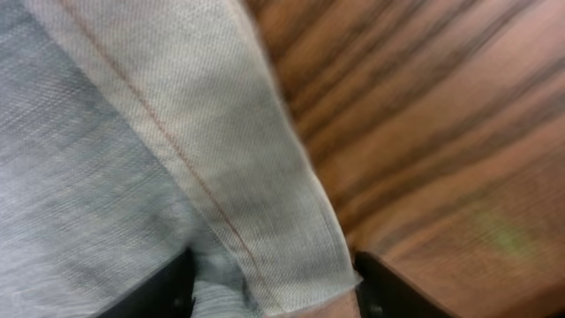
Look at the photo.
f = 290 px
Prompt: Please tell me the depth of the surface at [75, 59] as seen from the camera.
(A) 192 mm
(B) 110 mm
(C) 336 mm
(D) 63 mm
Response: D

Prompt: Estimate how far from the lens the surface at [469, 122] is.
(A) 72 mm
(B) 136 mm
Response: A

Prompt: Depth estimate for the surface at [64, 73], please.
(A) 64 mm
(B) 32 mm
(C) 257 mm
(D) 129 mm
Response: A

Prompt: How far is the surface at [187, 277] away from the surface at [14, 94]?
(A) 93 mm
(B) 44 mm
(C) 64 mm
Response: C

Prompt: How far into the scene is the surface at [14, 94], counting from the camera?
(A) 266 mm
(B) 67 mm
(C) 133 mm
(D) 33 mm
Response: B

